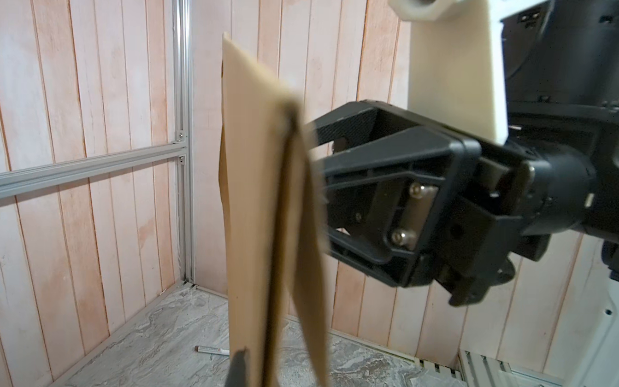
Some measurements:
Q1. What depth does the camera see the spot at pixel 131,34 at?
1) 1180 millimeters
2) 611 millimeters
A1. 2

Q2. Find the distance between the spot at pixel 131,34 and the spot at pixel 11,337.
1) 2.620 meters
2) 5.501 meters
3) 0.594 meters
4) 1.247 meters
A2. 3

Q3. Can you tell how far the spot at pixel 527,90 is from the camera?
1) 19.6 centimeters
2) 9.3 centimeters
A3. 1

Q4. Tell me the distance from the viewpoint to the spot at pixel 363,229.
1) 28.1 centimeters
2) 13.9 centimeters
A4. 2

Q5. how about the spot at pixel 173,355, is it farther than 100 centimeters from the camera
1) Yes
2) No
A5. 2

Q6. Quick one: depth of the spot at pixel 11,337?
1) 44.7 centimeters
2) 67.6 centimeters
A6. 1

